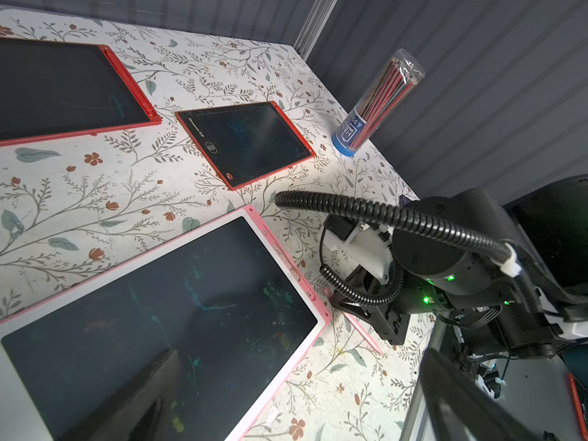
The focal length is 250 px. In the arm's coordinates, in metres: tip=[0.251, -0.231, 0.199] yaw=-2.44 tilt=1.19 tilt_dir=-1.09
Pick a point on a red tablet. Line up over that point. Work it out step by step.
Red tablet: pixel (34, 89)
Going straight down, the gripper lands at: (201, 398)
Offset right in the image ≈ -0.247 m
Offset up in the image ≈ 0.262 m
Image right, in the arm's axes = (cos(yaw), sin(yaw)) = (cos(-2.44), sin(-2.44)) = (-0.764, -0.645)
Image up, in the arm's axes = (-sin(yaw), cos(yaw)) = (0.645, -0.764)
Move = offset right * image right + offset up * image up = -0.247 * (-0.764, -0.645) + 0.262 * (0.645, -0.764) = (0.358, -0.041) m
New position = tip + move = (0.251, -0.231) + (0.358, -0.041) = (0.609, -0.272) m
Distance to move = sqrt(0.358^2 + (-0.041)^2) = 0.360 m
Already lined up (within 0.02 m)? 0.360 >= 0.02, so no
